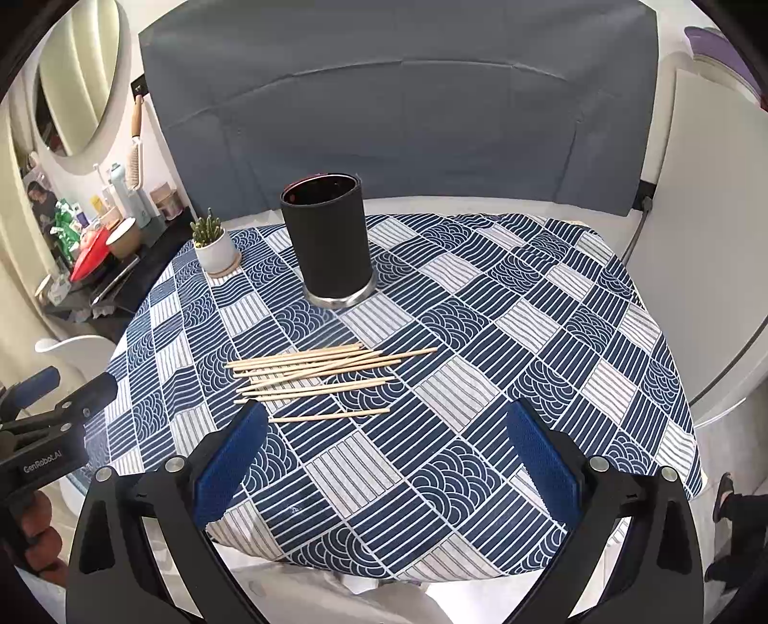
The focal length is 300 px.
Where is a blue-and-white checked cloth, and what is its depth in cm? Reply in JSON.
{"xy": [526, 306], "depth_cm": 39.1}
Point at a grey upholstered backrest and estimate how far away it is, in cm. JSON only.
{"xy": [475, 98], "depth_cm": 43.0}
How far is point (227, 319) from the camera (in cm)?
42.6
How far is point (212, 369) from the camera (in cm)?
36.7
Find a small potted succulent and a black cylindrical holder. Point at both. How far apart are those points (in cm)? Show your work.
Small potted succulent: pixel (214, 247), depth ≈ 46.3 cm
Black cylindrical holder: pixel (324, 215), depth ≈ 32.1 cm
Gap across the image ≈ 23.8 cm
Depth gap = 46.3 − 32.1 = 14.2 cm
Straight-line distance = √(gap across the image² + depth gap²) = √(23.8² + 14.2²) = 27.7 cm
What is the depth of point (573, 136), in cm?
44.6
